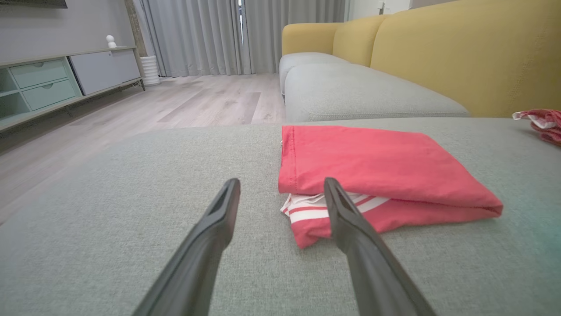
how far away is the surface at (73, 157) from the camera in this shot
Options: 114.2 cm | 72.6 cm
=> 114.2 cm
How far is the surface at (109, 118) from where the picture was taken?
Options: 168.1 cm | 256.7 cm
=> 168.1 cm
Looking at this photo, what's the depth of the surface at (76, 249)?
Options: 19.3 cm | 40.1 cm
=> 19.3 cm
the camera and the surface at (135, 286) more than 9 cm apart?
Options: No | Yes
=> Yes
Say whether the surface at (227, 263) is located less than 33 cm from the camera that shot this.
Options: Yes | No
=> Yes
